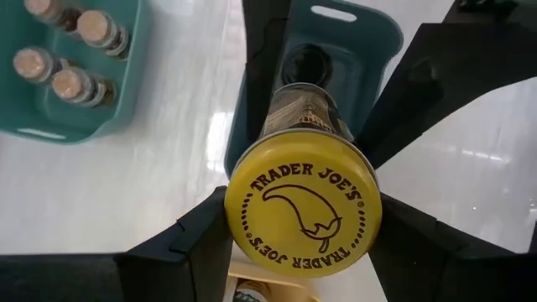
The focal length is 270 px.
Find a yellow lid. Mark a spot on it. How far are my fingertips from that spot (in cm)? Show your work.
Where the fingertips would meet: pixel (296, 201), depth ≈ 11.0 cm
Yellow lid: pixel (304, 209), depth ≈ 7.8 cm
Ahead = object depth - fingertip depth = 7.8 - 11.0 = -3.2 cm
Right of the fingertips ≈ 0.0 cm
Down from the fingertips ≈ -0.3 cm
Distance = √(ahead² + right² + down²) = √((-3.2)² + 0.0² + (-0.3)²) = 3.2 cm
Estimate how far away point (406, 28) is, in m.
0.341
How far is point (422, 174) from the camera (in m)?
0.348
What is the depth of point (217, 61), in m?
0.340
